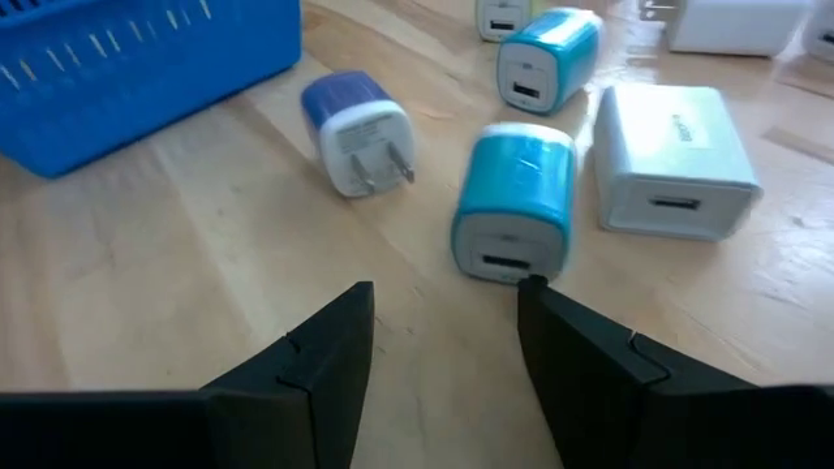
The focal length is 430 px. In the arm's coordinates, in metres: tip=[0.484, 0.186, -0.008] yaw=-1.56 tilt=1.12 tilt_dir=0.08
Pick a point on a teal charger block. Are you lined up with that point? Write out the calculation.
Teal charger block: at (514, 203)
Going straight down, the gripper lands at: (457, 317)
Gap right in the picture ~ 0.016 m
Gap up in the picture ~ 0.011 m
Picture right, in the arm's axes = (cos(yaw), sin(yaw)) = (cos(-1.56), sin(-1.56)) = (0.011, -1.000)
Picture up, in the arm's axes = (-sin(yaw), cos(yaw)) = (1.000, 0.011)
Move = gap right * picture right + gap up * picture up = 0.016 * (0.011, -1.000) + 0.011 * (1.000, 0.011) = (0.011, -0.016) m
New position = tip + move = (0.484, 0.186) + (0.011, -0.016) = (0.495, 0.170) m
Length of the move = sqrt(0.011**2 + (-0.016)**2) = 0.019 m
Lined up (within 0.02 m)? 0.019 < 0.02, so yes
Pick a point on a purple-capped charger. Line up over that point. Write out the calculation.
Purple-capped charger: at (357, 133)
Going straight down, the gripper lands at: (457, 317)
Gap right in the picture ~ -0.024 m
Gap up in the picture ~ 0.049 m
Picture right, in the arm's axes = (cos(yaw), sin(yaw)) = (cos(-1.56), sin(-1.56)) = (0.011, -1.000)
Picture up, in the arm's axes = (-sin(yaw), cos(yaw)) = (1.000, 0.011)
Move = gap right * picture right + gap up * picture up = -0.024 * (0.011, -1.000) + 0.049 * (1.000, 0.011) = (0.049, 0.025) m
New position = tip + move = (0.484, 0.186) + (0.049, 0.025) = (0.533, 0.211) m
Length of the move = sqrt(0.049**2 + 0.025**2) = 0.055 m
Lined up before moving (within 0.02 m)? 0.055 >= 0.02, so no
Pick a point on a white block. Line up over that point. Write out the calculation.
White block: at (673, 159)
Going straight down, the gripper lands at: (457, 317)
Gap right in the picture ~ 0.062 m
Gap up in the picture ~ 0.031 m
Picture right, in the arm's axes = (cos(yaw), sin(yaw)) = (cos(-1.56), sin(-1.56)) = (0.011, -1.000)
Picture up, in the arm's axes = (-sin(yaw), cos(yaw)) = (1.000, 0.011)
Move = gap right * picture right + gap up * picture up = 0.062 * (0.011, -1.000) + 0.031 * (1.000, 0.011) = (0.032, -0.062) m
New position = tip + move = (0.484, 0.186) + (0.032, -0.062) = (0.516, 0.124) m
Length of the move = sqrt(0.032**2 + (-0.062)**2) = 0.070 m
Lined up before moving (within 0.02 m)? 0.070 >= 0.02, so no
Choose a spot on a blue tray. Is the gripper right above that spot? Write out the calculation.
Blue tray: at (143, 59)
Going straight down, the gripper lands at: (457, 317)
Gap right in the picture ~ -0.111 m
Gap up in the picture ~ 0.099 m
Picture right, in the arm's axes = (cos(yaw), sin(yaw)) = (cos(-1.56), sin(-1.56)) = (0.011, -1.000)
Picture up, in the arm's axes = (-sin(yaw), cos(yaw)) = (1.000, 0.011)
Move = gap right * picture right + gap up * picture up = -0.111 * (0.011, -1.000) + 0.099 * (1.000, 0.011) = (0.098, 0.112) m
New position = tip + move = (0.484, 0.186) + (0.098, 0.112) = (0.582, 0.298) m
Length of the move = sqrt(0.098**2 + 0.112**2) = 0.149 m
Lined up (within 0.02 m)? 0.149 >= 0.02, so no
